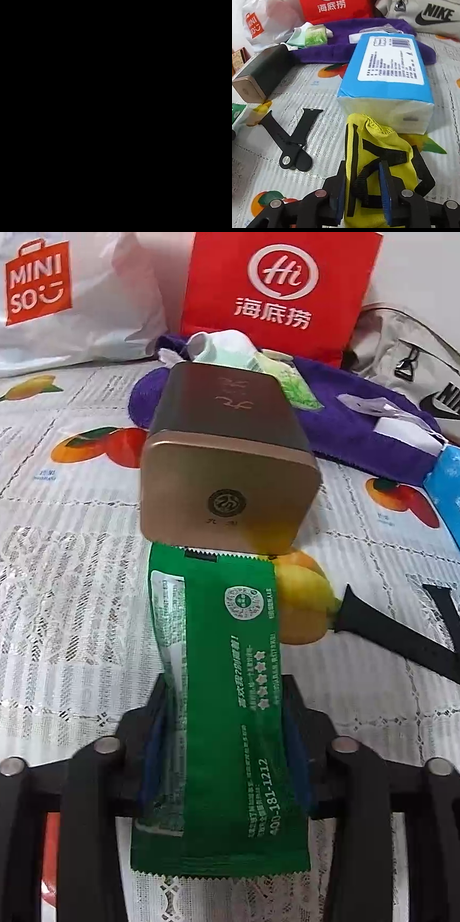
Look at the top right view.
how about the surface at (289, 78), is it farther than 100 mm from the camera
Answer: Yes
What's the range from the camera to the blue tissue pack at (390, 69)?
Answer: Approximately 141 mm
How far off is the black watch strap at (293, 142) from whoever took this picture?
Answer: Approximately 178 mm
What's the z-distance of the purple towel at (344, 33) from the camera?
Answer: Approximately 389 mm
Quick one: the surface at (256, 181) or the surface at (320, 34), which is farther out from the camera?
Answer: The surface at (320, 34)
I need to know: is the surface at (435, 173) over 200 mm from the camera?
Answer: No
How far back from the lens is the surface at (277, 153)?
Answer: Approximately 174 mm
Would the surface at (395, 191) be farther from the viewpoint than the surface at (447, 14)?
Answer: No
